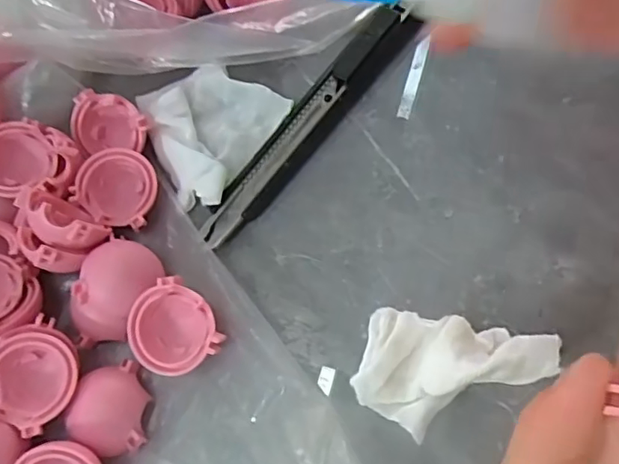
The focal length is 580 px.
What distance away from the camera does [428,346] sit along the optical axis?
0.183m

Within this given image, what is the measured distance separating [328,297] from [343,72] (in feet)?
0.288

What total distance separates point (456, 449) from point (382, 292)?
0.181 feet

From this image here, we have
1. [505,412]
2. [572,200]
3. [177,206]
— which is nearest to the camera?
[505,412]

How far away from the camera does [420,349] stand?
18.4 centimetres

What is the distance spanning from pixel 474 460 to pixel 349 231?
0.283 ft

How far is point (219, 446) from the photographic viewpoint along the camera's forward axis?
0.189m

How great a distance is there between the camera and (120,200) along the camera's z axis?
0.223 metres

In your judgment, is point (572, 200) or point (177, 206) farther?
point (177, 206)

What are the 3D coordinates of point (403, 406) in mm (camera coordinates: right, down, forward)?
(29, 54, 179)

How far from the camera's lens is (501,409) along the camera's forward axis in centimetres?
18.2

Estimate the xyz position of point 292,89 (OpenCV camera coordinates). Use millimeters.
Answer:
(-7, -58, 238)

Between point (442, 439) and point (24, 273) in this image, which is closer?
point (442, 439)

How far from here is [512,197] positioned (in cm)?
20.7

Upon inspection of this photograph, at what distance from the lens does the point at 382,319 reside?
0.633 ft

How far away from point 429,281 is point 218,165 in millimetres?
87

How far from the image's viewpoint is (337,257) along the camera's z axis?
0.689ft

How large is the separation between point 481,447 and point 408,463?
23mm

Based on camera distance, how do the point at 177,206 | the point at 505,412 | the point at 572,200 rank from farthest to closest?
the point at 177,206 → the point at 572,200 → the point at 505,412

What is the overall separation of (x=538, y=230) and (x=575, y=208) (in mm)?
15

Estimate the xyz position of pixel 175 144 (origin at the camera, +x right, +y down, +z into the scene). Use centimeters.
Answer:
(-5.1, -3.3, 22.4)

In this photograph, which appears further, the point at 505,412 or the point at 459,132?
the point at 459,132

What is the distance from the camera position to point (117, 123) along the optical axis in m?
0.238
